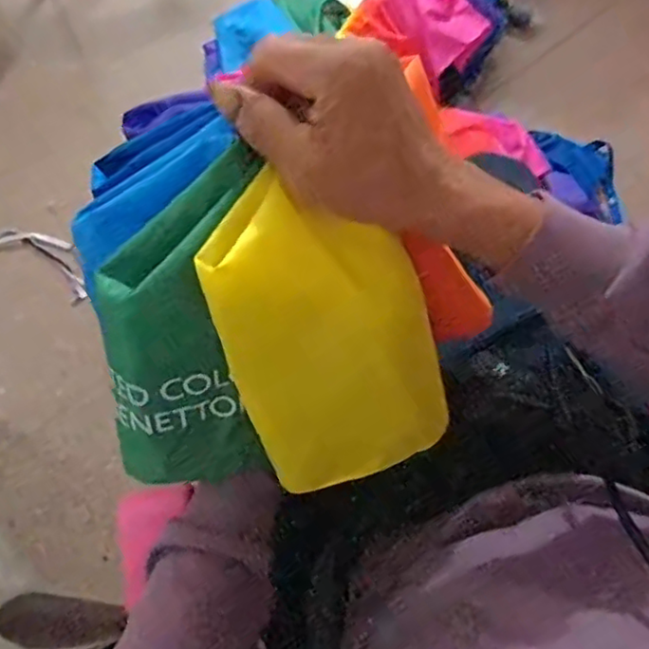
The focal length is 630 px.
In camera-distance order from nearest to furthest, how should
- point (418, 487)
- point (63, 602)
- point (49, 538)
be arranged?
point (418, 487) < point (63, 602) < point (49, 538)

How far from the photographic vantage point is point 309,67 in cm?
30.0

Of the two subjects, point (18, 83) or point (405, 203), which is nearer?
point (405, 203)

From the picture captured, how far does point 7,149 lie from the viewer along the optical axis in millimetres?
1109

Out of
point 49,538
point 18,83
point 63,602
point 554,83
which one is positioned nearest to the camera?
point 63,602

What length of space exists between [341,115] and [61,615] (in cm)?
63.5

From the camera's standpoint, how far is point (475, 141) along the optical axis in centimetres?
104.8

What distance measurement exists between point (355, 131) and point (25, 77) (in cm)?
101.0

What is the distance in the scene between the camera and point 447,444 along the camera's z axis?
17.17 inches

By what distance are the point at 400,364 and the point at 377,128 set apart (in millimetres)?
140

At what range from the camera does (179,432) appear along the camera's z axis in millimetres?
375

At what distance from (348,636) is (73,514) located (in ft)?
2.386

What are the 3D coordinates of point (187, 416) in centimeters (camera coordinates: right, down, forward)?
(-8.2, 5.4, 37.2)

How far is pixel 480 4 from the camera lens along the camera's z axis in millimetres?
1283

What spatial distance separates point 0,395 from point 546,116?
3.863ft

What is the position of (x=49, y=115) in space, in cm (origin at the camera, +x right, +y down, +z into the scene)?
(-48.8, -37.2, 111.2)

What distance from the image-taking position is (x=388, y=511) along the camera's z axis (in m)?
0.431

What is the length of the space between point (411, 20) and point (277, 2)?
0.984 ft

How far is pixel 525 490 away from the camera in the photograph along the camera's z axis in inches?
16.56

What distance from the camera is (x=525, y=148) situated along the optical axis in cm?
108.2

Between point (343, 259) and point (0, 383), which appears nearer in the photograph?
point (343, 259)

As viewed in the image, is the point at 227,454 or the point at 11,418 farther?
the point at 11,418

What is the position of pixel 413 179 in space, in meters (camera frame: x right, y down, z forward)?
(0.046, -0.074, 0.321)
